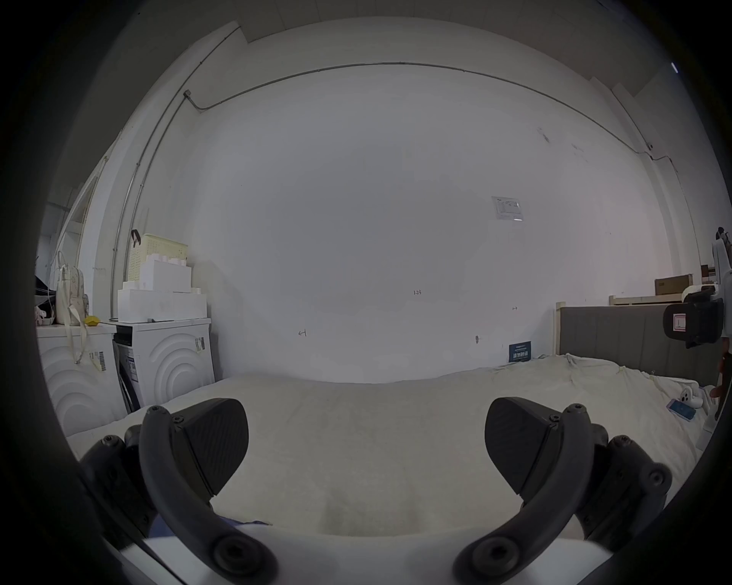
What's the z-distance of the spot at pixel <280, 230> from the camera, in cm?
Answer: roughly 122.0 cm
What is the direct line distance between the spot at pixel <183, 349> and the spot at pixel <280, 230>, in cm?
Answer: roughly 89.4 cm
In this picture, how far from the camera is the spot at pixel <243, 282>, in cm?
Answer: roughly 121.7 cm
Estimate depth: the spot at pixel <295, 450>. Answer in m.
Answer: roughly 0.467 m
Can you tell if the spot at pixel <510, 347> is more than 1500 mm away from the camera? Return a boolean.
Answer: false
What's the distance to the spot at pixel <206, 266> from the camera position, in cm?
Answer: roughly 124.6 cm
